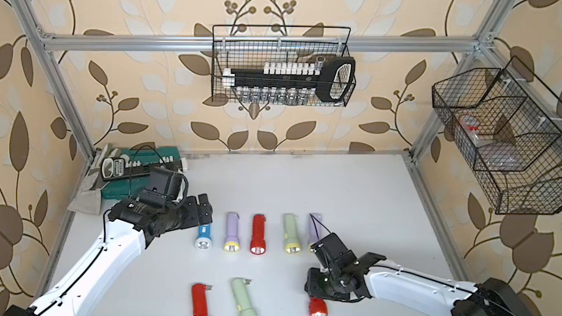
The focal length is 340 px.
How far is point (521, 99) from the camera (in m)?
0.771
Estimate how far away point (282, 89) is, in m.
0.875
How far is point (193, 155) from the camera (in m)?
1.224
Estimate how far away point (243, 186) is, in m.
1.214
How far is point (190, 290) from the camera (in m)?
0.898
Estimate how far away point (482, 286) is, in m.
0.479
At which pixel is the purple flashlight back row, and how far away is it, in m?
(231, 245), 0.964 m
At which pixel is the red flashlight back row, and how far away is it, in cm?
(258, 246), 96.4 cm
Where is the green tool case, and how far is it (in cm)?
(115, 189), 106.8 cm
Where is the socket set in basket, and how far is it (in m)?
(332, 79), 0.848 m
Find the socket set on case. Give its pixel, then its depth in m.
(110, 168), 1.099 m
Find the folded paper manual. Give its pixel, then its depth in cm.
(88, 201), 109.3 cm
